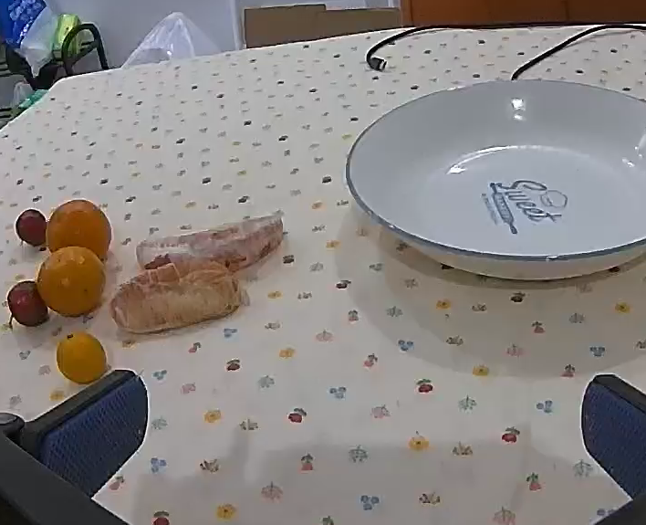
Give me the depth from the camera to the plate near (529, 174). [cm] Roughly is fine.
The plate near (529, 174) sits about 41 cm away.

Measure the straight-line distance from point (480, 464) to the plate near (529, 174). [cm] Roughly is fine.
Close to 21 cm.

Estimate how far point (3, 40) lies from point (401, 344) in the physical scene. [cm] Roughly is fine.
Best guess: 195 cm.

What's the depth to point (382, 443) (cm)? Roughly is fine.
Estimated at 27 cm.

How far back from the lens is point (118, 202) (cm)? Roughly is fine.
Depth: 47 cm.

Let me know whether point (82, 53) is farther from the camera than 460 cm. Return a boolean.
false

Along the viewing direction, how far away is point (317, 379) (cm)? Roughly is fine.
30 cm.

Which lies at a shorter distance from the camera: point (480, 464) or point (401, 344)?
It looks like point (480, 464) is nearer.

